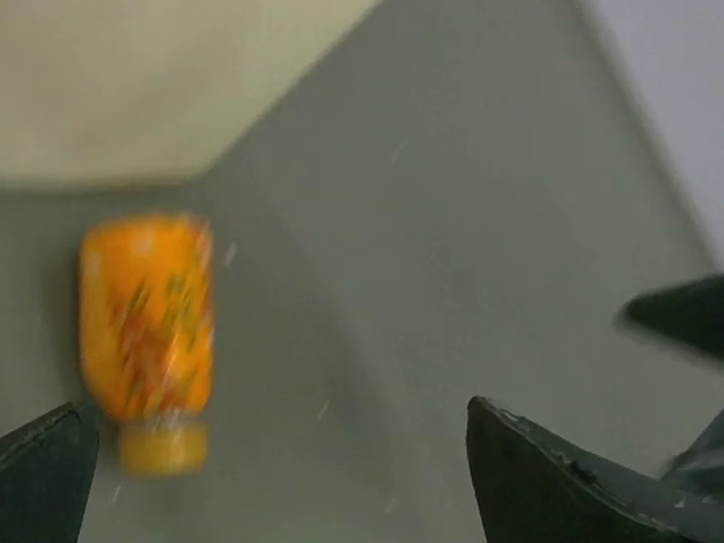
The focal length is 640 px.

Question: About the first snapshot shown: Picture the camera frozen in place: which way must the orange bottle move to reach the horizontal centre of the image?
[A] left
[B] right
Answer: B

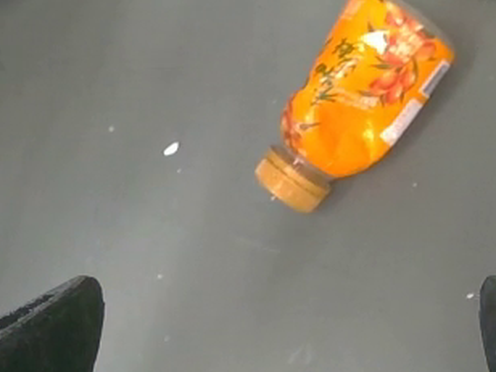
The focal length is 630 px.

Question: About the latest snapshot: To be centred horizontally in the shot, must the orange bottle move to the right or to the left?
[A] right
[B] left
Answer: B

